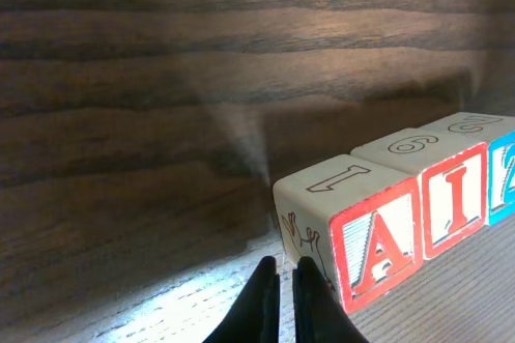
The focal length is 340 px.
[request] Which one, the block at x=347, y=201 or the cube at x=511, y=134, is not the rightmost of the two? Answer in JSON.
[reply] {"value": "the block"}
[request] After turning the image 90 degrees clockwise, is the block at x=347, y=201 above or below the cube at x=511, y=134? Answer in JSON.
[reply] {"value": "above"}
